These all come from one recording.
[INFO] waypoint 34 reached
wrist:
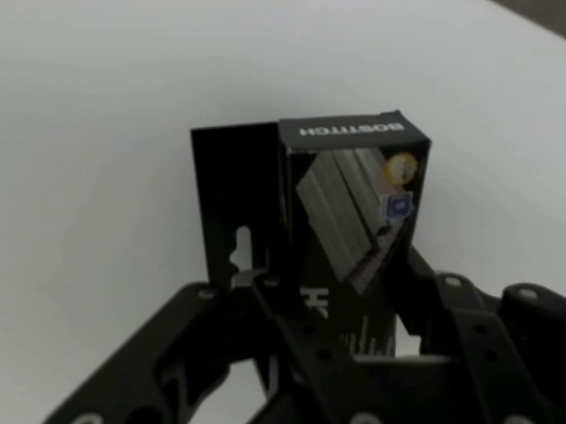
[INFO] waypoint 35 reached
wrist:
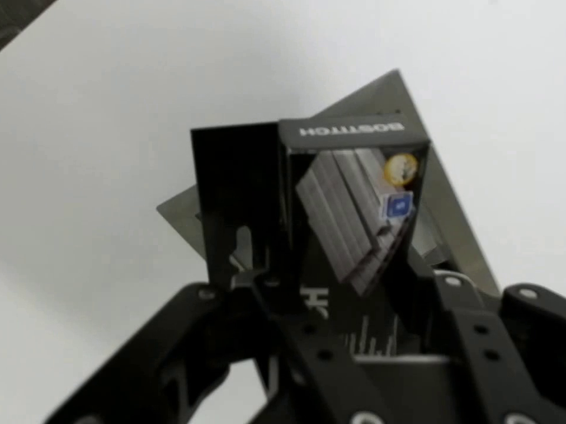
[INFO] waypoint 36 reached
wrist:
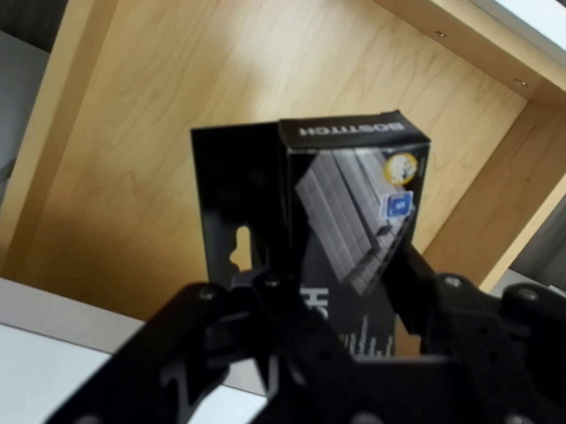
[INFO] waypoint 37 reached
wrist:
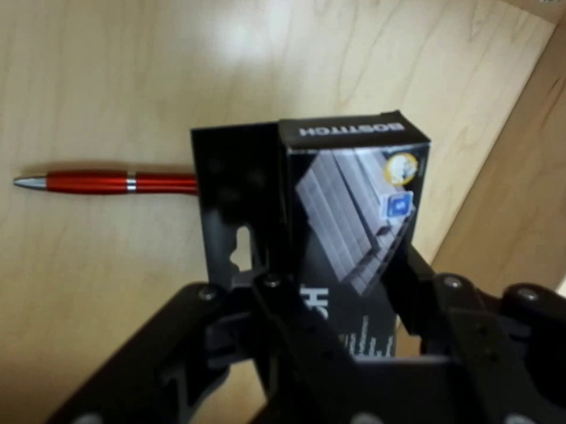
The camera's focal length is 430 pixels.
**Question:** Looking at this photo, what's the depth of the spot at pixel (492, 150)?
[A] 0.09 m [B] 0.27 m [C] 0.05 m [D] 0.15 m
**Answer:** B

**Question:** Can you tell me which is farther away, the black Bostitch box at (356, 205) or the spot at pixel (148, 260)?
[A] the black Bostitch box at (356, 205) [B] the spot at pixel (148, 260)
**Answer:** B

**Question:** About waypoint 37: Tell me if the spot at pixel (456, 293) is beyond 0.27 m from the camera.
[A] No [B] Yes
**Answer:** A

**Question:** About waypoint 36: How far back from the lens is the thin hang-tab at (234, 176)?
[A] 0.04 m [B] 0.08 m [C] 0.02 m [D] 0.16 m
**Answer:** D

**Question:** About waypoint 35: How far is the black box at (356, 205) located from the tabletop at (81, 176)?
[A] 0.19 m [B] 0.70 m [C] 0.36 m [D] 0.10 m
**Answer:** A

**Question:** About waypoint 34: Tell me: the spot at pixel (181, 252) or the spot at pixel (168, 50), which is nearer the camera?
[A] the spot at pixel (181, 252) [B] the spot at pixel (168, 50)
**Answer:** B

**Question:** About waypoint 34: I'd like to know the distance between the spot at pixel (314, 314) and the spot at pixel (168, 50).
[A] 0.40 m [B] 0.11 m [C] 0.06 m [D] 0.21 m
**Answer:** B

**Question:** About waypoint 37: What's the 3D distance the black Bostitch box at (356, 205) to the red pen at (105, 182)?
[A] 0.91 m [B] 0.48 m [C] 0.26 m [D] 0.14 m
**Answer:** D

